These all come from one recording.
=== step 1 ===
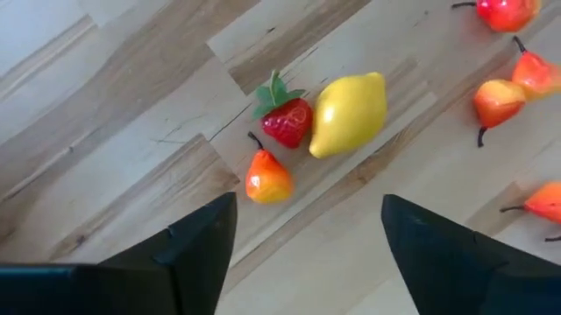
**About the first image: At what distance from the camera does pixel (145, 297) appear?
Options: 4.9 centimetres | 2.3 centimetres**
4.9 centimetres

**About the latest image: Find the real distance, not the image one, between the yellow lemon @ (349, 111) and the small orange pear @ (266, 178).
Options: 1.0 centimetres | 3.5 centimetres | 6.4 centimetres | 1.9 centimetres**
6.4 centimetres

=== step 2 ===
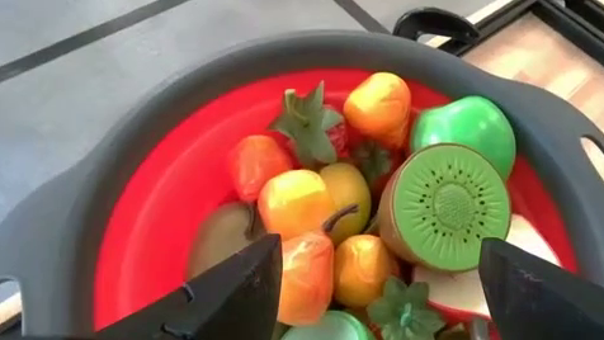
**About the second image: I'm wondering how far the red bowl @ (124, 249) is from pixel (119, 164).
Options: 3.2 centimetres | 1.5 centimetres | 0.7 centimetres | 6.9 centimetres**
3.2 centimetres

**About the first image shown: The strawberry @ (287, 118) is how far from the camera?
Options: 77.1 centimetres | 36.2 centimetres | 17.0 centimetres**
17.0 centimetres

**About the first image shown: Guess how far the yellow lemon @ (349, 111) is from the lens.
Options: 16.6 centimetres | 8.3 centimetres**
16.6 centimetres

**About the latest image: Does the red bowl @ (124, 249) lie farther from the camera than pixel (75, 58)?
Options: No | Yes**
No

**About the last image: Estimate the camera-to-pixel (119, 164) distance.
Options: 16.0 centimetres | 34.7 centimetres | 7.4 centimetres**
16.0 centimetres

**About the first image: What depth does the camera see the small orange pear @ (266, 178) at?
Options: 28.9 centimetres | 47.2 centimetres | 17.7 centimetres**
17.7 centimetres

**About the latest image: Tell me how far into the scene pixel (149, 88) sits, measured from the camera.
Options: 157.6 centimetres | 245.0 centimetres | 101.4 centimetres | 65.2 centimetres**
157.6 centimetres

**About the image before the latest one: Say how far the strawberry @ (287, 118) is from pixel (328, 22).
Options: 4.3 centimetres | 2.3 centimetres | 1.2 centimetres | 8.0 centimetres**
8.0 centimetres

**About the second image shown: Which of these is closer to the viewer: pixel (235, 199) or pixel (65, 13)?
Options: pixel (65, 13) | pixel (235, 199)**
pixel (235, 199)

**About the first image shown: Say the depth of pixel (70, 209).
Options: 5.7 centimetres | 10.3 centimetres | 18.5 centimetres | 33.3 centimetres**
18.5 centimetres

